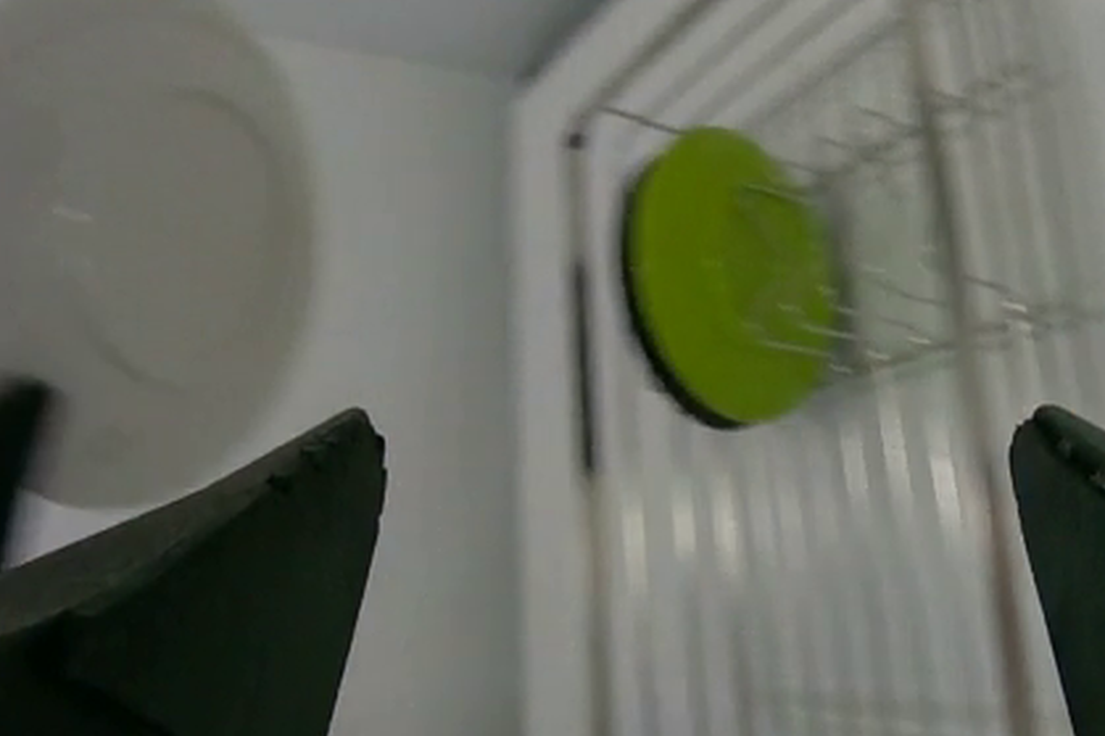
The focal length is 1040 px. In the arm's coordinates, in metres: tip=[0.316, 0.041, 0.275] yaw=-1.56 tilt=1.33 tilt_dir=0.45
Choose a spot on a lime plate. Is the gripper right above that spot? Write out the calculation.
Lime plate: pixel (731, 275)
Spot straight below the gripper: right of the picture
Error right in the picture ≈ -0.265 m
Error up in the picture ≈ 0.095 m
Picture right, in the arm's axes = (cos(yaw), sin(yaw)) = (cos(-1.56), sin(-1.56)) = (0.011, -1.000)
Picture up, in the arm's axes = (-sin(yaw), cos(yaw)) = (1.000, 0.011)
Move = error right * picture right + error up * picture up = -0.265 * (0.011, -1.000) + 0.095 * (1.000, 0.011) = (0.092, 0.266) m
Goal = tip + move = (0.316, 0.041) + (0.092, 0.266) = (0.408, 0.307) m
Distance to move = sqrt(0.092^2 + 0.266^2) = 0.281 m
Lined up (within 0.02 m)? 0.281 >= 0.02, so no
